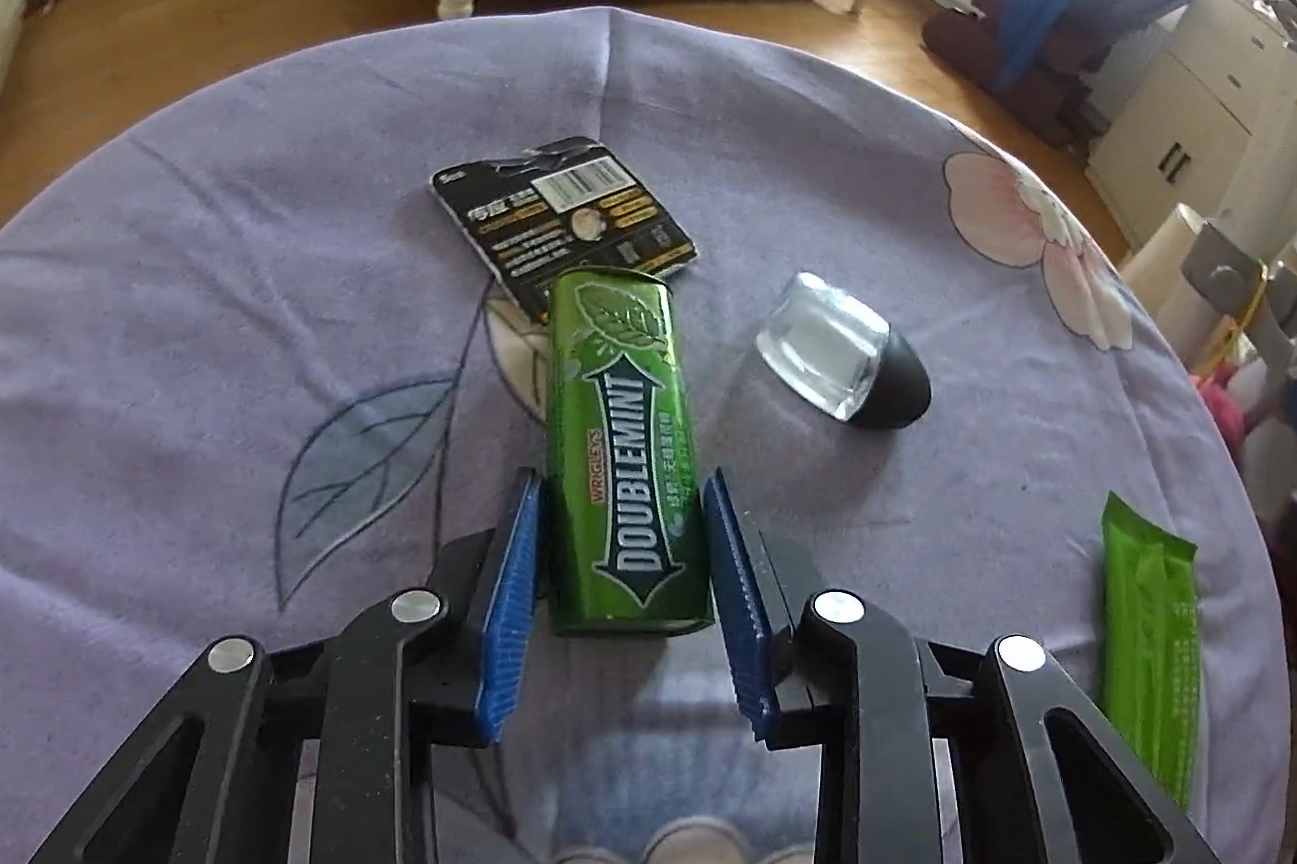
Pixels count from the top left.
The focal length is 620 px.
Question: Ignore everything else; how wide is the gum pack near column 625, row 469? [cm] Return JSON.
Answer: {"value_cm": 2.9}

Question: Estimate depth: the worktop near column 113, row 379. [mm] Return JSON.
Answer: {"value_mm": 111}

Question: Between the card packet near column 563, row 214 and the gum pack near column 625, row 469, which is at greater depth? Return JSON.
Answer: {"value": "card packet"}

